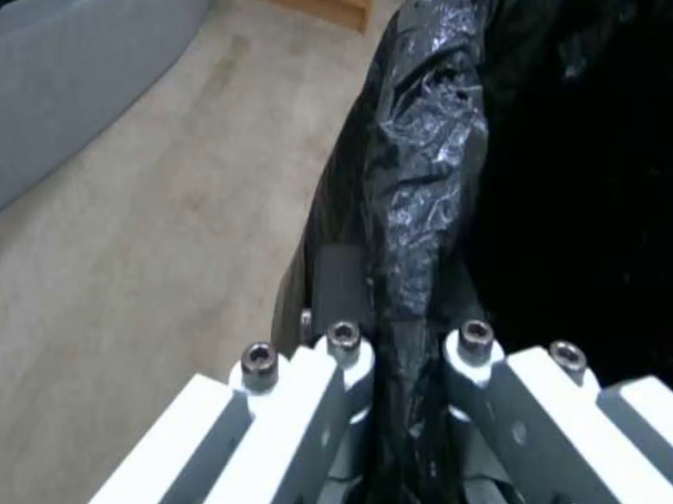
The spot at (x=613, y=21) sits deeper in the scene than the spot at (x=382, y=98), by 0.042 m.
The range from the camera to the spot at (x=361, y=407) is 0.087 m.
Of the spot at (x=57, y=35) and the spot at (x=10, y=429), the more remote from the camera is the spot at (x=57, y=35).
